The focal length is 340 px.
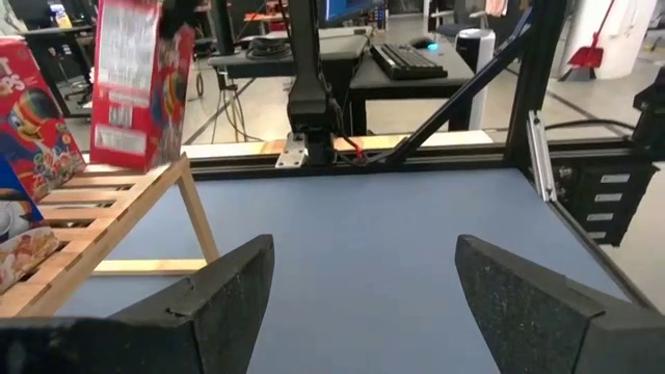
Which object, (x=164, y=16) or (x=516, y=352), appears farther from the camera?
(x=164, y=16)

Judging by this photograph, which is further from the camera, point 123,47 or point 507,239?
point 507,239

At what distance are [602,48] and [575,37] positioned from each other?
0.289 metres

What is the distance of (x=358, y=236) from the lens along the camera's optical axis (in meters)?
0.476

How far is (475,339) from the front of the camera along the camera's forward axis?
0.330m

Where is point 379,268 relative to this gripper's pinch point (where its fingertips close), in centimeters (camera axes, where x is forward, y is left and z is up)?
(31.2, -4.5, -7.9)

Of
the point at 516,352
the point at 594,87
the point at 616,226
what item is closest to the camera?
the point at 516,352

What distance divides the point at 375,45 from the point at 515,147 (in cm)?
81.4

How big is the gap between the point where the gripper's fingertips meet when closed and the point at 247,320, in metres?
0.043

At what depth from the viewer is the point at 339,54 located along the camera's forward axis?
0.987 metres

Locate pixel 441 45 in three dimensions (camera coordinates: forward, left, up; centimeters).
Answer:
(135.2, -42.6, 58.6)

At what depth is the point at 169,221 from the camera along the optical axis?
54.3 cm

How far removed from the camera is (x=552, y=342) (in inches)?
2.57

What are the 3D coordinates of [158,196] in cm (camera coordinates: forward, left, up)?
(31.4, 16.6, -0.6)

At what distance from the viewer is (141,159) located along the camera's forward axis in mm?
287

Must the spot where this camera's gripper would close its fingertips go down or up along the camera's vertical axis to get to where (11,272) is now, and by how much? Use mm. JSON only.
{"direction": "down", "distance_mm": 30}

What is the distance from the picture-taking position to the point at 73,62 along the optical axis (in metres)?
3.978

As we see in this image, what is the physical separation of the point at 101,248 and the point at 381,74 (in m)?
0.930

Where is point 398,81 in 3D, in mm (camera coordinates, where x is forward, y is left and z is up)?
(946, -177, 306)

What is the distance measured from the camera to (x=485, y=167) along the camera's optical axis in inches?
23.90

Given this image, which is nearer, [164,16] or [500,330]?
[500,330]

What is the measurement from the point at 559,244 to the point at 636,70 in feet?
15.505

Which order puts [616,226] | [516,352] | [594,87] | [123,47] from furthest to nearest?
[594,87], [616,226], [123,47], [516,352]

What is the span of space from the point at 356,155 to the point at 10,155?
492mm

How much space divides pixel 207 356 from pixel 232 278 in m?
0.016

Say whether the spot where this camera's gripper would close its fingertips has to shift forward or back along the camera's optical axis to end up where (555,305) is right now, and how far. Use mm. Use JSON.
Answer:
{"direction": "back", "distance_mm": 45}

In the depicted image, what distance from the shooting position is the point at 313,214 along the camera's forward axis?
531 millimetres
